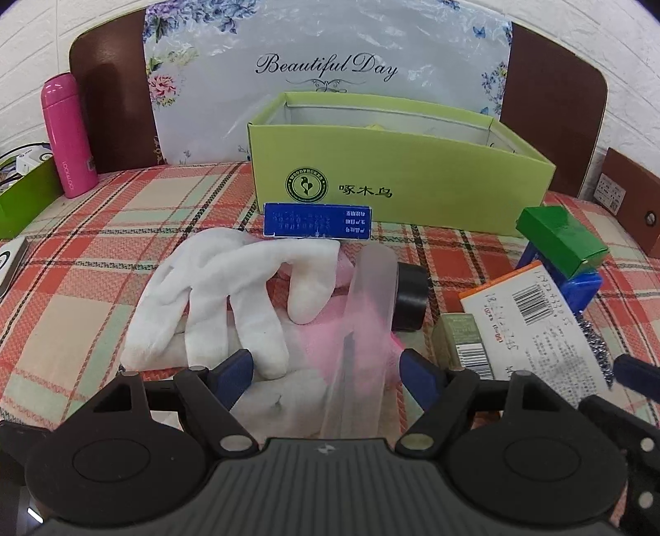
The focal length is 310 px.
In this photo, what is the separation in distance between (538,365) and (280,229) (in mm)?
160

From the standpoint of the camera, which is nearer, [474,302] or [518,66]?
[474,302]

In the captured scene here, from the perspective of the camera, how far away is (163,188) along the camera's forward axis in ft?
1.065

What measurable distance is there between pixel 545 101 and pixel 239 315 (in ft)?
1.574

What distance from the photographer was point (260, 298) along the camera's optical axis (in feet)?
0.573

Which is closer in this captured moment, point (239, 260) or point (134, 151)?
point (239, 260)

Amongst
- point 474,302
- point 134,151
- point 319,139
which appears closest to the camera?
point 474,302

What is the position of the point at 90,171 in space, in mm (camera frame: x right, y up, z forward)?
(-363, 166, 348)

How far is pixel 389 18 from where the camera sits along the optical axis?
0.261 metres

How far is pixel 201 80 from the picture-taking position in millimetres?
314

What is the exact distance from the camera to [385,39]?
28.2 centimetres

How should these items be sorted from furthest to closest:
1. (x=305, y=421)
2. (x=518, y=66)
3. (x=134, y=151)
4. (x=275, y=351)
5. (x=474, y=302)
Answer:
(x=134, y=151), (x=518, y=66), (x=474, y=302), (x=275, y=351), (x=305, y=421)

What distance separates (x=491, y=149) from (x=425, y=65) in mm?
180

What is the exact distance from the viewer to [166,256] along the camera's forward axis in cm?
23.5

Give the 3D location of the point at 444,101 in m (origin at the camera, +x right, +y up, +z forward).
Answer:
(0.154, 0.231, 0.330)

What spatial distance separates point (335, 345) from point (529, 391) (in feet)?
0.366

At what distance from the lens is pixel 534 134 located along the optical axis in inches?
13.41

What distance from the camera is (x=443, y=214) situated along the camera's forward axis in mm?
266

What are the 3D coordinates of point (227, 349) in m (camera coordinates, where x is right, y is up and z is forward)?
(-0.054, -0.039, 0.161)

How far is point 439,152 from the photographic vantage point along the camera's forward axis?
22.3 cm

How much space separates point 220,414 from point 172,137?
1.403ft

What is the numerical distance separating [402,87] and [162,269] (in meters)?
0.343
